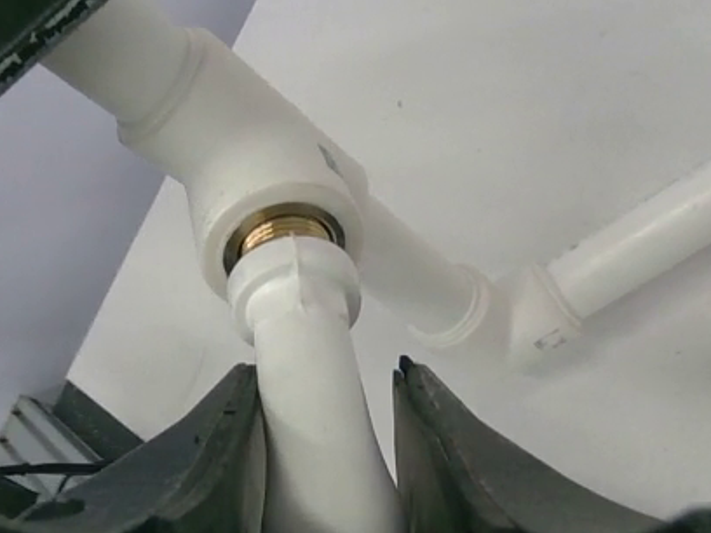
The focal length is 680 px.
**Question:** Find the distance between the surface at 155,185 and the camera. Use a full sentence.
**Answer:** In this image, the depth of the surface at 155,185 is roughly 71.0 centimeters.

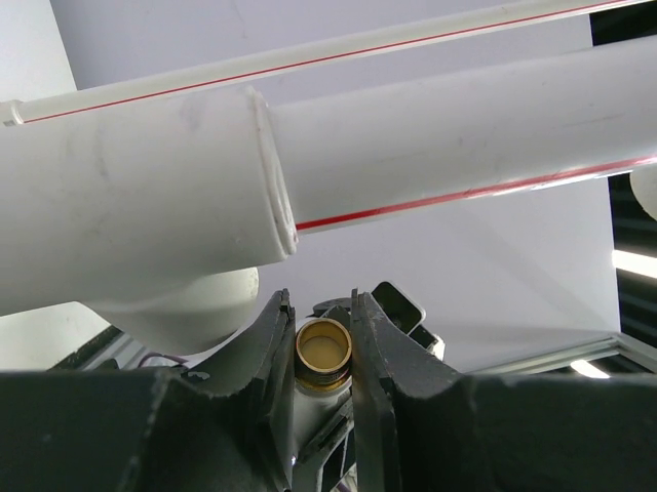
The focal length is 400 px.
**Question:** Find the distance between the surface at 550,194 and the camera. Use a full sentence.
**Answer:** In this image, the depth of the surface at 550,194 is roughly 79.9 centimeters.

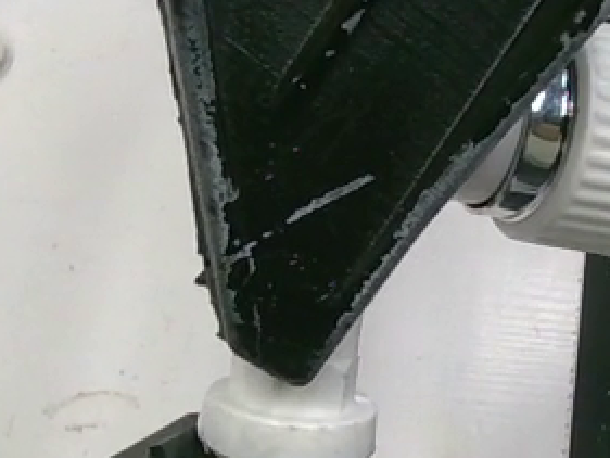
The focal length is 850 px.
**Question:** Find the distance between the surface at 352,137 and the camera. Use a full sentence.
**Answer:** In this image, the depth of the surface at 352,137 is roughly 10.9 centimeters.

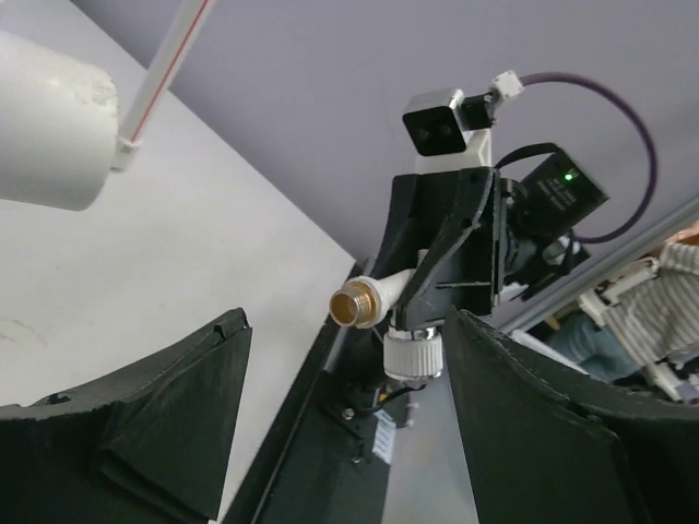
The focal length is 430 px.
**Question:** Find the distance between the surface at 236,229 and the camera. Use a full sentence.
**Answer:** In this image, the depth of the surface at 236,229 is roughly 62.1 centimeters.

